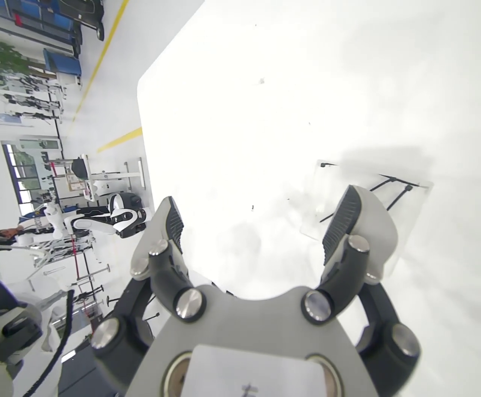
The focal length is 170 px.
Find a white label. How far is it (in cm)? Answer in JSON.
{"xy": [218, 371], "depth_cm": 4.4}
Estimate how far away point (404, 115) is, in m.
0.159
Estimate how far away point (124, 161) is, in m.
2.928
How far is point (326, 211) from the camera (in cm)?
21.9
